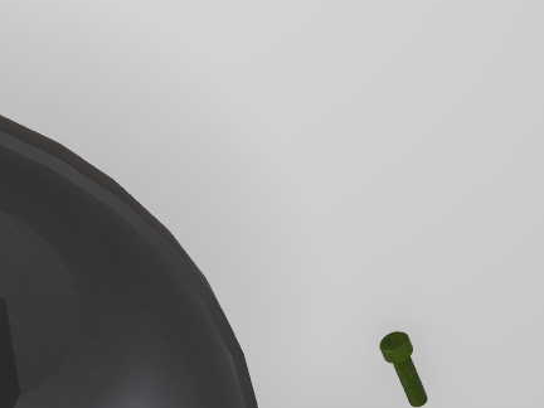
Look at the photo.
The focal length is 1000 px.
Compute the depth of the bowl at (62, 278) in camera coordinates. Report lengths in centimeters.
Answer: about 29.1 centimetres
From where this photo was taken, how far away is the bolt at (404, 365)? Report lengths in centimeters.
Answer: about 30.0 centimetres
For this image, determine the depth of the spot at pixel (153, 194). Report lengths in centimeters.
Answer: about 28.0 centimetres
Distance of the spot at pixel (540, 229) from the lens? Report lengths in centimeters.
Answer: about 28.1 centimetres
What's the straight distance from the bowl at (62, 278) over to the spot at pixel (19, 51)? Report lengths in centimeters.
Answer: about 6.8 centimetres
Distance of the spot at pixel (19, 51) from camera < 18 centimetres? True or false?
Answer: false
